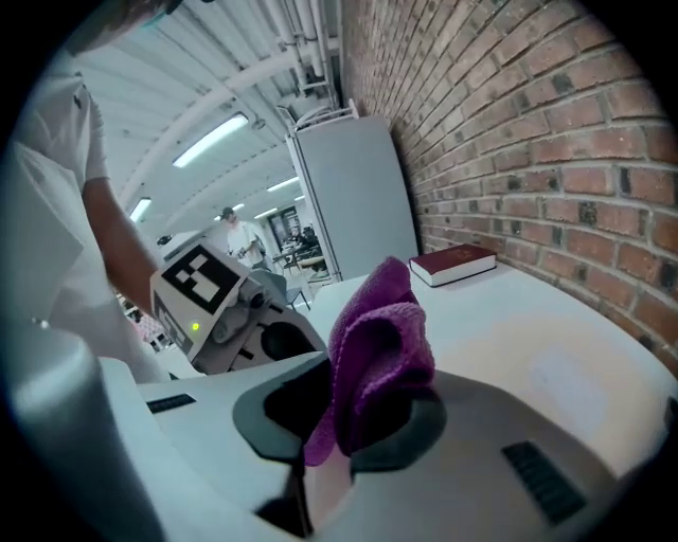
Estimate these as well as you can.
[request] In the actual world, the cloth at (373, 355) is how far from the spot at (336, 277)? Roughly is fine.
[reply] 91cm
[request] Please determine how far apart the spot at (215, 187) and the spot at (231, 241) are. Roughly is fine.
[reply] 273cm
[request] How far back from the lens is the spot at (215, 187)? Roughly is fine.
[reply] 332cm
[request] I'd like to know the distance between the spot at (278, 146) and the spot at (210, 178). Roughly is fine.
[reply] 181cm
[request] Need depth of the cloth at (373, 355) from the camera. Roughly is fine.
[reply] 8cm
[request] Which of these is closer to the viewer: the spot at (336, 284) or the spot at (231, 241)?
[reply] the spot at (336, 284)
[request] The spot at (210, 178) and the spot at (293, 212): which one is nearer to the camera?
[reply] the spot at (210, 178)
